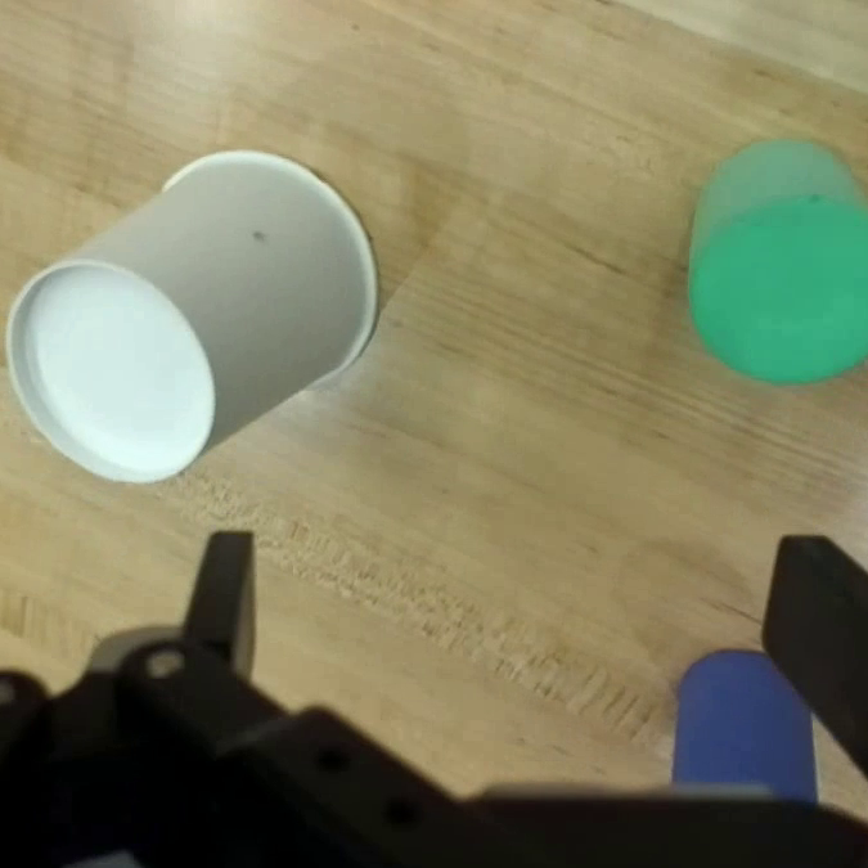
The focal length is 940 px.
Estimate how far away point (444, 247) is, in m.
0.274
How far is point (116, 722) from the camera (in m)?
0.110
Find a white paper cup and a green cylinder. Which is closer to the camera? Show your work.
White paper cup: at (205, 310), depth ≈ 21.7 cm
Green cylinder: at (794, 252), depth ≈ 17.3 cm
Depths: 17.3 < 21.7
Closer: green cylinder
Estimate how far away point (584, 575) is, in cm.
30.3
